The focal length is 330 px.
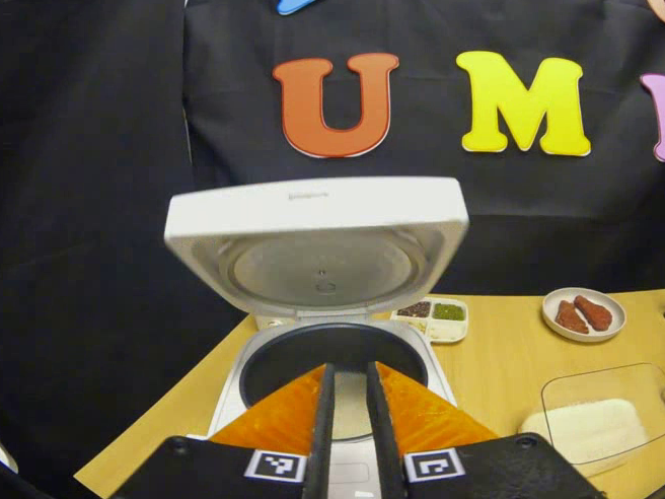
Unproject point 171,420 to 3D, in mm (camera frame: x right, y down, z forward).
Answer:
(-246, 293, 378)

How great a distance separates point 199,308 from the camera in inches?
35.11

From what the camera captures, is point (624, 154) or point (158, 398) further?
point (158, 398)

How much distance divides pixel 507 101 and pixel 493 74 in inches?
3.42

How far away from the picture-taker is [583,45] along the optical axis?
19.07 inches

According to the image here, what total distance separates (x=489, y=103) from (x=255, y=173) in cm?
63.6

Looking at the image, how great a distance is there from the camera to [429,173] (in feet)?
2.447

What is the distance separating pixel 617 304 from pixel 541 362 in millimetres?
272

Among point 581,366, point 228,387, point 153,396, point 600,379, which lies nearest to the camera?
point 228,387

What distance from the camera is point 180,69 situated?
2.250 feet

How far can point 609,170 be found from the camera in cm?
58.7

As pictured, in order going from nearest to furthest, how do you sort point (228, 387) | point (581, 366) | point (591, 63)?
point (228, 387)
point (581, 366)
point (591, 63)

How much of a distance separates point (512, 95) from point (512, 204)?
1.031 ft

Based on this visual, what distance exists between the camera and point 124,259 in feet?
2.211

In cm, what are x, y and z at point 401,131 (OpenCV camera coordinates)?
(16.5, -32.3, 72.0)

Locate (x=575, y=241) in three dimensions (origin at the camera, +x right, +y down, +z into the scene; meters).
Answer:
(0.641, -0.012, 0.683)

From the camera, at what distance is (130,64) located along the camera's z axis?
1.814 ft

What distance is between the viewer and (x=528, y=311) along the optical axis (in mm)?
591

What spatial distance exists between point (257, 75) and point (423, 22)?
0.456 m

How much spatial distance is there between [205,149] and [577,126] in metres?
1.005

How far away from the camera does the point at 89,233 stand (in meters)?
0.584

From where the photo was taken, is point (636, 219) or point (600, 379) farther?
point (636, 219)
